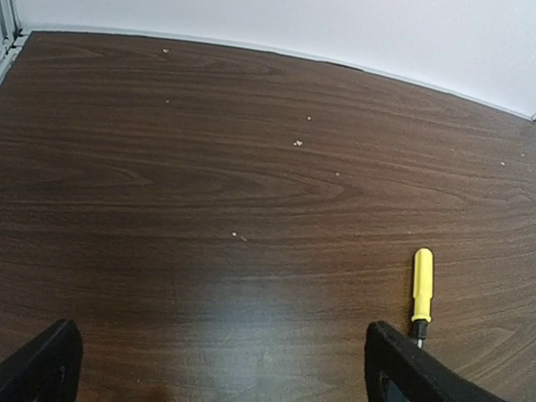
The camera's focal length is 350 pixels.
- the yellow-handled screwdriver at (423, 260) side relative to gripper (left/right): right
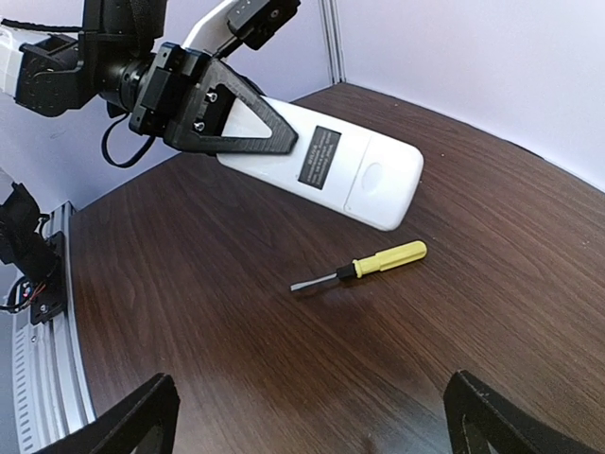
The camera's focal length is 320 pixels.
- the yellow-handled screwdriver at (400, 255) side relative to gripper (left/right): right
